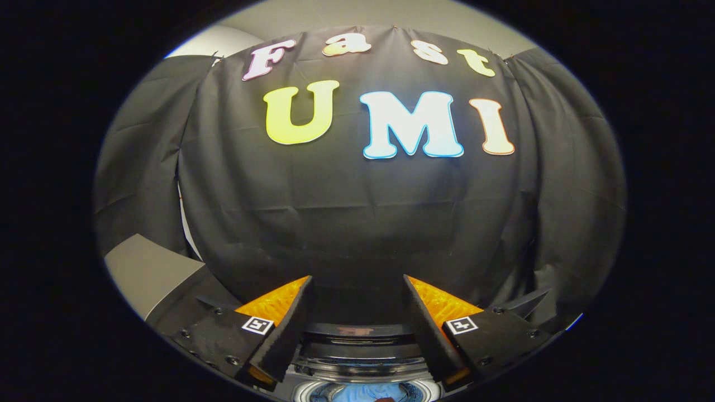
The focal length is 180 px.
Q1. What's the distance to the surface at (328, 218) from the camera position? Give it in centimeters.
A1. 66.7

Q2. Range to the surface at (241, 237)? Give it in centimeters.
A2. 67.8

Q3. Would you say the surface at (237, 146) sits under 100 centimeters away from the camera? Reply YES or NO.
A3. YES

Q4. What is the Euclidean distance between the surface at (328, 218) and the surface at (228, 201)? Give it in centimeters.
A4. 45.9

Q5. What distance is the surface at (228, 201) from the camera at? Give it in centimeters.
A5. 63.6

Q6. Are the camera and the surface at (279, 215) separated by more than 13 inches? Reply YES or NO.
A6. YES

